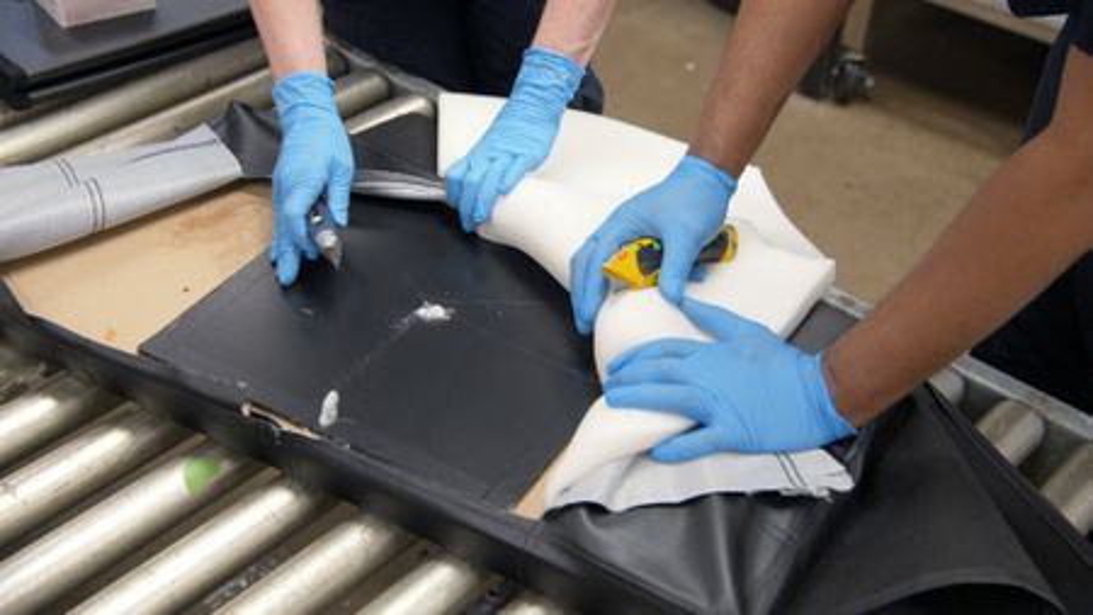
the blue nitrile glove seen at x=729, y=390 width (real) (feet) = 0.4
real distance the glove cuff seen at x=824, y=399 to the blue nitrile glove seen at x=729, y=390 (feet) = 0.3
